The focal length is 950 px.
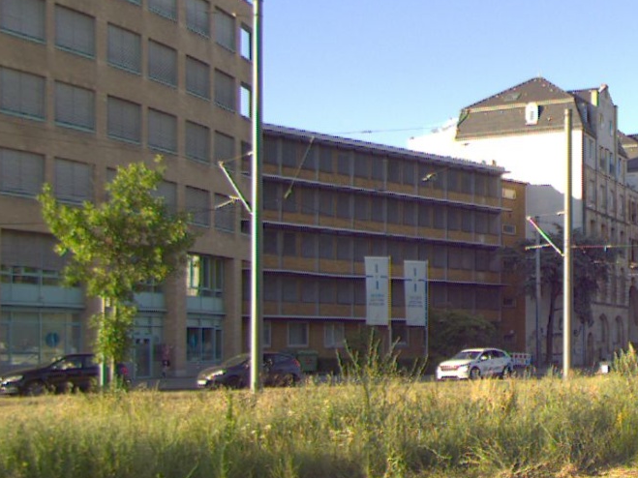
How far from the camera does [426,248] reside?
77491 millimetres

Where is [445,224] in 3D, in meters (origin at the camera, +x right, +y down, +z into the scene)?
(10.31, -1.23, 78.64)

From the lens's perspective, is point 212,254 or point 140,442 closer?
point 140,442

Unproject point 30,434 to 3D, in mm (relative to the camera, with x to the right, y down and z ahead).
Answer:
(-2594, 1774, 9687)

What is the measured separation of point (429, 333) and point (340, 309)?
913cm

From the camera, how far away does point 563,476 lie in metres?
9.07

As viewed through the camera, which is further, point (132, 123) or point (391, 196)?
point (391, 196)

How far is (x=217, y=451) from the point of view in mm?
9573

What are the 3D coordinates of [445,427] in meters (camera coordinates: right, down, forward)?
(1.41, 2.05, 10.77)

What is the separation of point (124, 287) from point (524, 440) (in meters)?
11.4

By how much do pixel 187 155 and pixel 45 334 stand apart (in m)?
13.0

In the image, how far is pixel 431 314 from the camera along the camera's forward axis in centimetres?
6435

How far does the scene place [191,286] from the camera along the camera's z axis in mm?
61497

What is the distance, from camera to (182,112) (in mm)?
57312

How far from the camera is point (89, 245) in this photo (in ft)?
63.6

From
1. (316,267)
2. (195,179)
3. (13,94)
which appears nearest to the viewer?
(13,94)

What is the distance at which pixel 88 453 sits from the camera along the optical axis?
9.37 m

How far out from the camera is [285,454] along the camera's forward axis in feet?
31.8

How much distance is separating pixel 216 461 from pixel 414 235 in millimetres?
67575

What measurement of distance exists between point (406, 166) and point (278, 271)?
46.2 feet

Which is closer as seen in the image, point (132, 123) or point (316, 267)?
point (132, 123)

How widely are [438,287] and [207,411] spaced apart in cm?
6757

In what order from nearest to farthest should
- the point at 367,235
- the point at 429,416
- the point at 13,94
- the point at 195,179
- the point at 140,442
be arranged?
the point at 140,442 < the point at 429,416 < the point at 13,94 < the point at 195,179 < the point at 367,235
